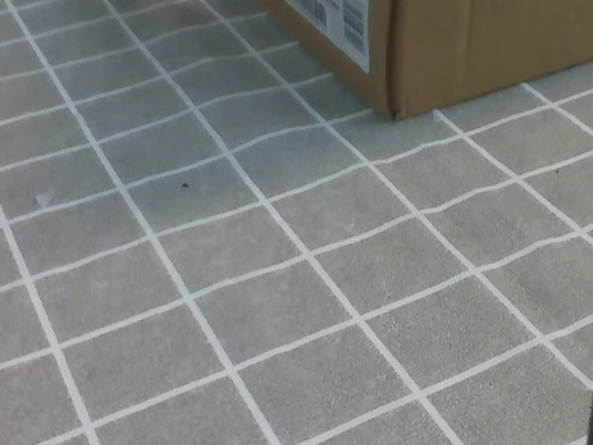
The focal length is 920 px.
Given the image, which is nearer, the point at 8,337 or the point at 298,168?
the point at 8,337

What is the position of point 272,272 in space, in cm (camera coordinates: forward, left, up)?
(36.0, 1.0, -1.9)

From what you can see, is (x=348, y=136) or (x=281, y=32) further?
(x=281, y=32)

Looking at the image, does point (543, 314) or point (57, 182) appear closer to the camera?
point (543, 314)

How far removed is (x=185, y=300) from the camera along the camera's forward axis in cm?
35.1

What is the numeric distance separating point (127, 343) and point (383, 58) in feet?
0.572

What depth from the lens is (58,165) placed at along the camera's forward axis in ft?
1.405

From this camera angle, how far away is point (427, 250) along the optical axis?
1.193 ft

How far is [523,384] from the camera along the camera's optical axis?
1.006ft

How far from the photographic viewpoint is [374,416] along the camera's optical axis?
0.985ft

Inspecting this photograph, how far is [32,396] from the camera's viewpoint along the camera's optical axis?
31.7cm

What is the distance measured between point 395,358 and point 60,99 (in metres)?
0.244

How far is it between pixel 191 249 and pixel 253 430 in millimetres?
98

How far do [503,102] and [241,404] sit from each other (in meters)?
0.214

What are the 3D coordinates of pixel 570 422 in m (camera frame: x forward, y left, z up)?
(0.293, -0.087, -0.064)

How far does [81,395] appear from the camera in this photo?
0.317 m

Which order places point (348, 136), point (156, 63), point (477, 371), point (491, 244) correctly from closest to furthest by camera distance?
point (477, 371) → point (491, 244) → point (348, 136) → point (156, 63)

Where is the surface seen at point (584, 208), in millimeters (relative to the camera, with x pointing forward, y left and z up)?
(377, -117, 6)

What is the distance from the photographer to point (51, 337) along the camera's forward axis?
34.0 centimetres

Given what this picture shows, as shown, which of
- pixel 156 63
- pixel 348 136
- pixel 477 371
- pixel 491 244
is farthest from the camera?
pixel 156 63

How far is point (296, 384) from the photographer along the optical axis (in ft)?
1.027

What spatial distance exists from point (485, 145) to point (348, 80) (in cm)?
8.2

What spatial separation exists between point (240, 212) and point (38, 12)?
0.780 feet
